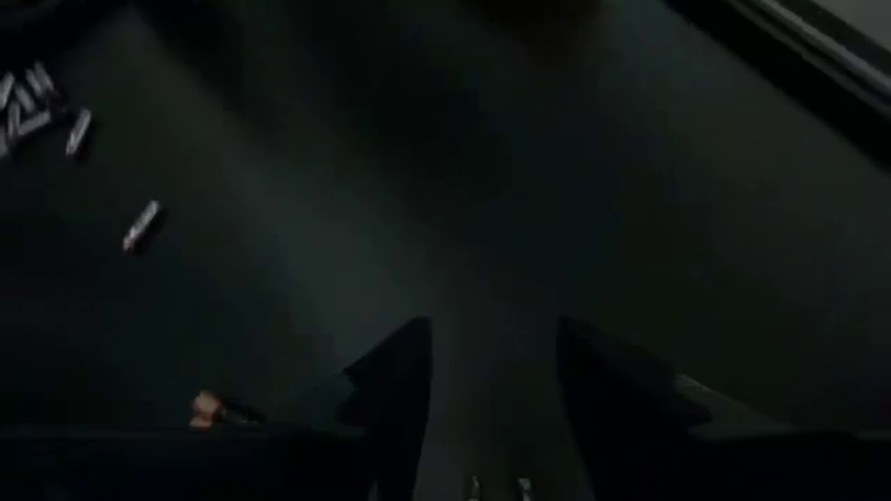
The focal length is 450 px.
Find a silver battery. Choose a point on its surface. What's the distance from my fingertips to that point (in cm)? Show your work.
Where the fingertips would meet: at (492, 328), depth: about 10.9 cm
Silver battery: at (141, 227), depth: about 36.5 cm
Forward = object depth - fingertip depth = 36.5 - 10.9 = 25.6 cm
Right of the fingertips: about -26.2 cm
Down from the fingertips: about -3.8 cm
Straight-line distance = sqrt(forward^2 + right^2 + down^2) = sqrt(25.6^2 + (-26.2)^2 + (-3.8)^2) = 36.8 cm
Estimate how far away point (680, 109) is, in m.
0.345
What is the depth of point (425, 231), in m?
0.338
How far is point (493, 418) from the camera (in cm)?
29.3
